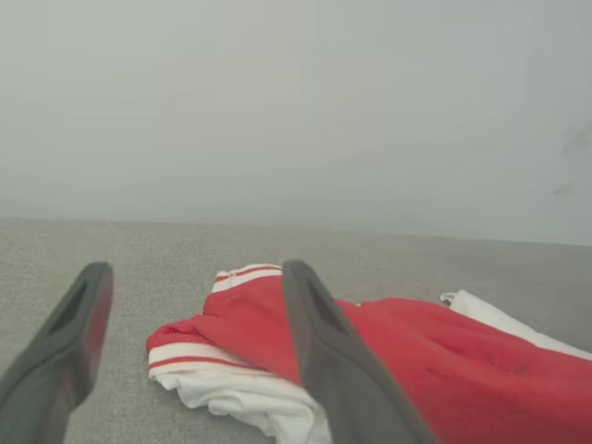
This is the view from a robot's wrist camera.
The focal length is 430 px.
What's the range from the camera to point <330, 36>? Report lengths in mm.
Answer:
566 millimetres
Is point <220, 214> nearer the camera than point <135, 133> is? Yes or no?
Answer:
no
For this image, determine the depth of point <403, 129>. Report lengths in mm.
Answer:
665 millimetres
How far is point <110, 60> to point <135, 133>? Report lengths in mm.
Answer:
92 millimetres
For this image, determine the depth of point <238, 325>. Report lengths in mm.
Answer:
231 millimetres
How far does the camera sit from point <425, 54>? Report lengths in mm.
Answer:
622 millimetres
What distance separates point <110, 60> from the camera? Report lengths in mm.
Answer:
486 millimetres
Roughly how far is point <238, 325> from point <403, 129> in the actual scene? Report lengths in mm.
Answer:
508 millimetres
